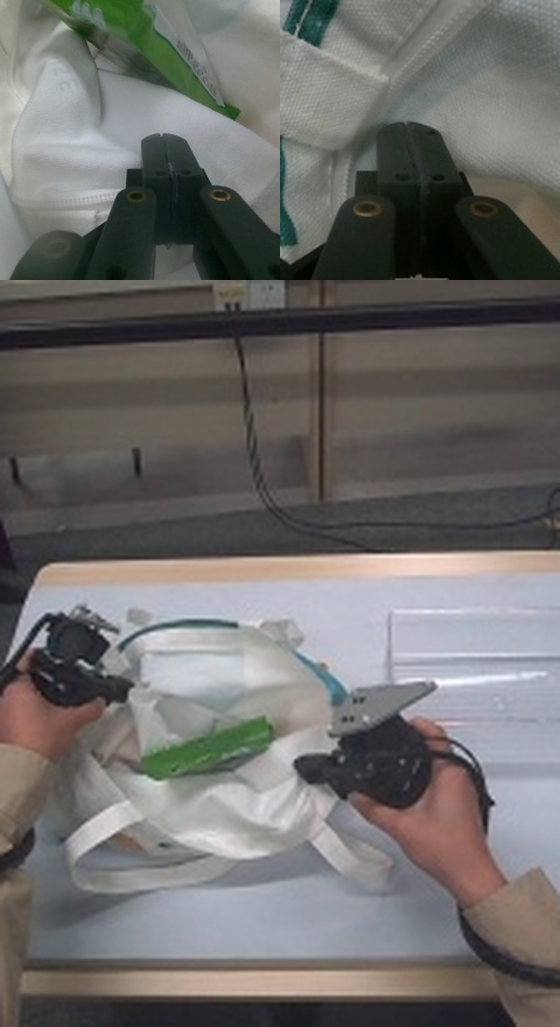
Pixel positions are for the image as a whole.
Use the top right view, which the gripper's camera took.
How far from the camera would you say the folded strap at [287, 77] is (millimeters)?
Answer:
88 millimeters
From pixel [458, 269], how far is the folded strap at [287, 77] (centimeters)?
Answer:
6.2 centimeters
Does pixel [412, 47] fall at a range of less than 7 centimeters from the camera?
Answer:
No
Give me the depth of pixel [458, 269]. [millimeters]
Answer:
76 millimeters
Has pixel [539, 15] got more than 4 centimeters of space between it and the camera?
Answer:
Yes
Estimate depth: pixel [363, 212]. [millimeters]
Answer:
71 millimeters
